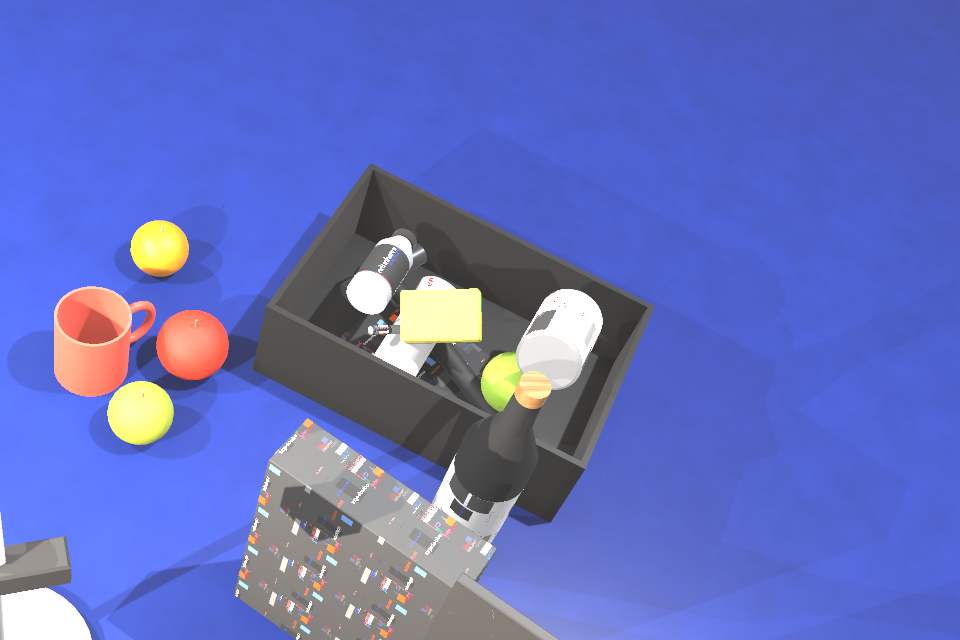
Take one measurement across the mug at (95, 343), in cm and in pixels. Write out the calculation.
True size ≈ 11.6 cm
Endpoints: (80, 394), (112, 291)
Apparent size = √((112 − 80)² + (394 − 291)²) = 108 px
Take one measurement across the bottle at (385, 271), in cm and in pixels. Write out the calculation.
True size ≈ 4.7 cm
Endpoints: (367, 259), (401, 282)
Apparent size = √((401 − 367)² + (282 − 259)²) = 41 px
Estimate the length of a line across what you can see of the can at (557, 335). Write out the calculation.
True size ≈ 7.0 cm
Endpoints: (532, 321), (589, 353)
Apparent size = √((589 − 532)² + (353 − 321)²) = 65 px
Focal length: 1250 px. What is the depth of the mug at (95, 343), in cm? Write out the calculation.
Depth = focal length × true size ÷ apparent size = 1250 × 11.6 ÷ 108 = 134.3 cm
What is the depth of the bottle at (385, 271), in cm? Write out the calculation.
Depth = focal length × true size ÷ apparent size = 1250 × 4.7 ÷ 41 = 143.3 cm
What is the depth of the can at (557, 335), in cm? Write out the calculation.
Depth = focal length × true size ÷ apparent size = 1250 × 7.0 ÷ 65 = 134.6 cm
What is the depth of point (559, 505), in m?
1.378
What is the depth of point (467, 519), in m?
1.257
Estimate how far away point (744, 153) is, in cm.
189.0
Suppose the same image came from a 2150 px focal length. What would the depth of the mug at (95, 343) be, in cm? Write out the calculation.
Depth = focal length × true size ÷ apparent size = 2150 × 11.6 ÷ 108 = 230.9 cm
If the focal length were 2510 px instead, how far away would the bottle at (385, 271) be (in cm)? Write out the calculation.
Depth = focal length × true size ÷ apparent size = 2510 × 4.7 ÷ 41 = 287.7 cm
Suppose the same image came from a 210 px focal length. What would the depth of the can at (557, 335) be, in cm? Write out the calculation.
Depth = focal length × true size ÷ apparent size = 210 × 7.0 ÷ 65 = 22.6 cm
